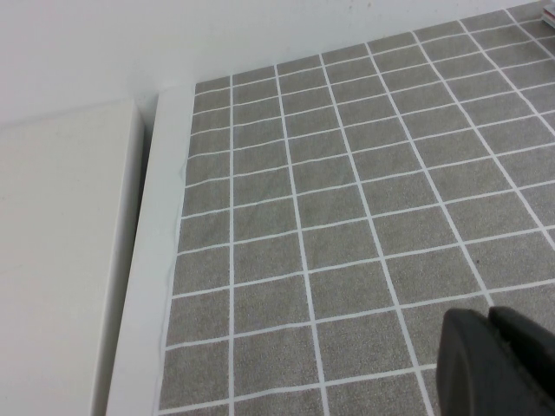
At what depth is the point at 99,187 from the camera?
460mm

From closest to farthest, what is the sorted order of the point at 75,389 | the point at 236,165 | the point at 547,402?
the point at 547,402
the point at 75,389
the point at 236,165

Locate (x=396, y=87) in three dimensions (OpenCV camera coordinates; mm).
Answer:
(113, -118, 483)

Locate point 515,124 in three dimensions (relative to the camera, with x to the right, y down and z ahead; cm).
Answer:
(18.6, -7.0, 40.6)

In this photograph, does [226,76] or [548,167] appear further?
[226,76]

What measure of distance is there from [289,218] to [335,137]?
0.339ft

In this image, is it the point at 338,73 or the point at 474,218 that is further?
the point at 338,73

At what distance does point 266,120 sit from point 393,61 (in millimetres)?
145

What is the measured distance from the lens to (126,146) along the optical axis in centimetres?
50.2

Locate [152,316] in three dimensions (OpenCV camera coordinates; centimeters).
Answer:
(-7.8, 6.5, 33.6)

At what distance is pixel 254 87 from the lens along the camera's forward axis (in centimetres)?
53.9

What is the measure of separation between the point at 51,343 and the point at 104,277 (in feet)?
0.185

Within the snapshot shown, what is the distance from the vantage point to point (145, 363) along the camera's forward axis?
310 mm

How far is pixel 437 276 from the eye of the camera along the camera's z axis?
313 millimetres

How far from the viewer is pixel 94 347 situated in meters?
0.328

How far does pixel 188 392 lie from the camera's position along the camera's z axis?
28.9 centimetres

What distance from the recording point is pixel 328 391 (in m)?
0.273

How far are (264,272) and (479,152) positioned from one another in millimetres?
186

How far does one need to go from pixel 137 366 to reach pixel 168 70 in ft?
1.154

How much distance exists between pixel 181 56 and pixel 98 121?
4.36 inches

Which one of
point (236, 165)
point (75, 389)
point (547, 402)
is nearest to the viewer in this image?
point (547, 402)

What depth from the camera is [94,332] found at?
33.8cm

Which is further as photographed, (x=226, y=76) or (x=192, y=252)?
(x=226, y=76)
